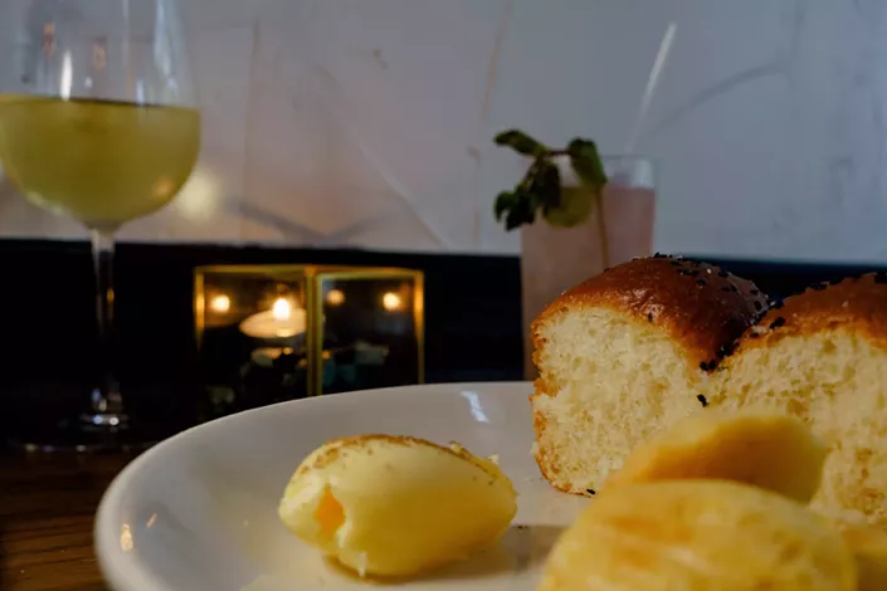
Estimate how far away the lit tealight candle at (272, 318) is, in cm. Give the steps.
Opposite edges: (238, 325), (306, 321)
Actual size ≈ 3.0 cm
Apparent size = √((306 − 238)² + (325 − 321)²) = 68 px
Focal length ≈ 1390 px
Distance = focal length × actual size ÷ apparent size = 1390 × 3.0 ÷ 68 = 61.3 cm
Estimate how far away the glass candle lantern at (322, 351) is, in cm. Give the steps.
Opposite edges: (194, 341), (425, 341)
Actual size ≈ 10.2 cm
Apparent size = 425 − 194 = 231 px
Distance = focal length × actual size ÷ apparent size = 1390 × 10.2 ÷ 231 = 61.4 cm
